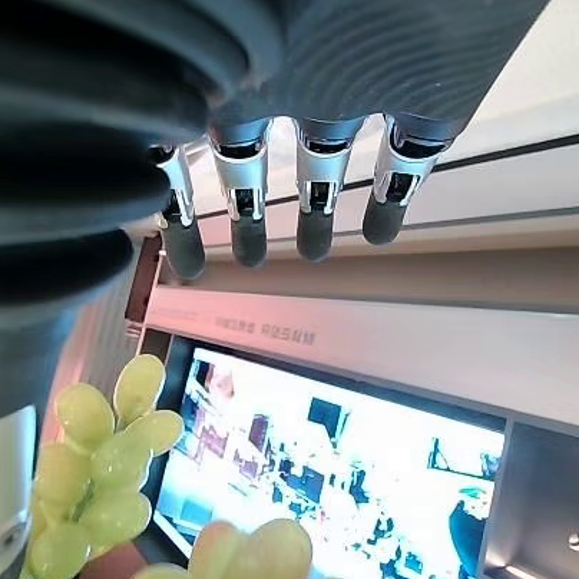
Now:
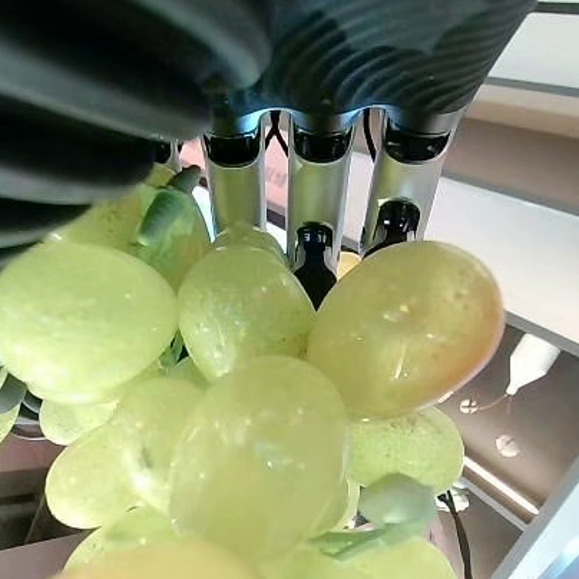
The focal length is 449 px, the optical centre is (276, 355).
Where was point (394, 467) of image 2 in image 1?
out of view
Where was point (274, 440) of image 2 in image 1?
out of view
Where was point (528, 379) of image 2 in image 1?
out of view
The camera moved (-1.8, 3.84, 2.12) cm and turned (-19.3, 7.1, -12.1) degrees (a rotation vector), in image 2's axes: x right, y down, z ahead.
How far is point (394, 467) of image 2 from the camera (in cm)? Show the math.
Match in image 1: out of view, so can't triangulate
Depth by eye ≈ 8.9 cm
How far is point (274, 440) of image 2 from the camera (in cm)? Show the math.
Match in image 1: out of view, so can't triangulate
Depth by eye ≈ 6.7 cm
